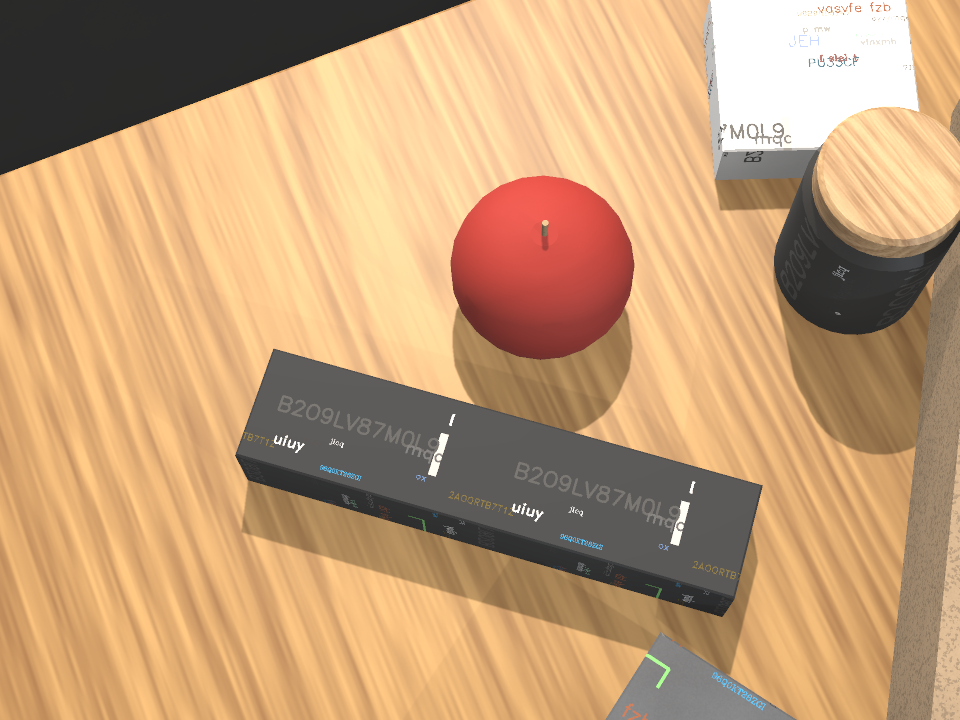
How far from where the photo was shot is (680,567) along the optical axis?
0.638 m

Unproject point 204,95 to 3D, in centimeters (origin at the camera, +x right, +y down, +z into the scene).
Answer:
(-23.5, -22.5, 142.7)

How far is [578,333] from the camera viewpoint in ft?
2.173

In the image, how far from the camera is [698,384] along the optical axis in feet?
2.305

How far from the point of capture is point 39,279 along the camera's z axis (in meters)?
0.721

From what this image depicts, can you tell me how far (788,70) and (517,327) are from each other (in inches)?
6.83

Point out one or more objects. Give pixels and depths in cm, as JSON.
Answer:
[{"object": "jar", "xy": [870, 220], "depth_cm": 62.3}]

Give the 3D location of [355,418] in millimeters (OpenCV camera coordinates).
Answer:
(-49, 23, 659)

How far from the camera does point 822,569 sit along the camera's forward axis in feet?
2.217

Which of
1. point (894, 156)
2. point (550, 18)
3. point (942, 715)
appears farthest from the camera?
point (550, 18)

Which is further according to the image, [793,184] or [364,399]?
[793,184]

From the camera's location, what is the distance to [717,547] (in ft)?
2.102

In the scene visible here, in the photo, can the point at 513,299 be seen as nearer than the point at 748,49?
Yes

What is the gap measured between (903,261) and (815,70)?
0.398 ft

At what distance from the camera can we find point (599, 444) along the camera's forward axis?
2.148 feet

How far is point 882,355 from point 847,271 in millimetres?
73

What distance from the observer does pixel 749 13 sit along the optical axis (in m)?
0.729

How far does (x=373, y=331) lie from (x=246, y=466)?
0.085 m
